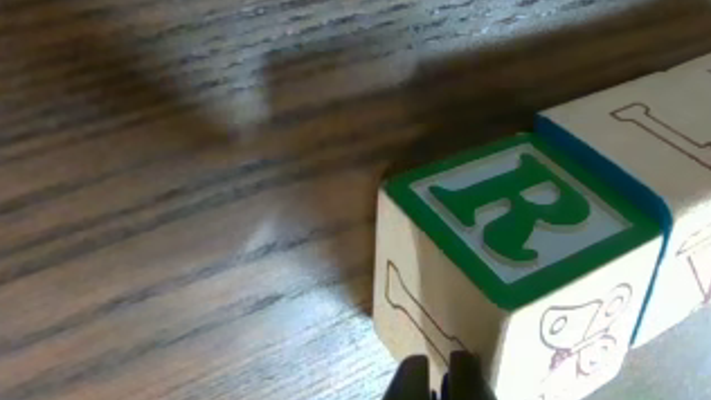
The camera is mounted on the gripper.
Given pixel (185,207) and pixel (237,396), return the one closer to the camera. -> pixel (185,207)
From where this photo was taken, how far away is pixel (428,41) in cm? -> 9.7 cm
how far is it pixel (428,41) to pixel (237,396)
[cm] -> 6.2 cm
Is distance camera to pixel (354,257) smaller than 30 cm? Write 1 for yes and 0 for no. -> 1
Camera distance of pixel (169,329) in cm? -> 10.3 cm
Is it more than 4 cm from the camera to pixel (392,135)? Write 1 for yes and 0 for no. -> 1
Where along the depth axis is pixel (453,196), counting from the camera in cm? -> 10.3 cm
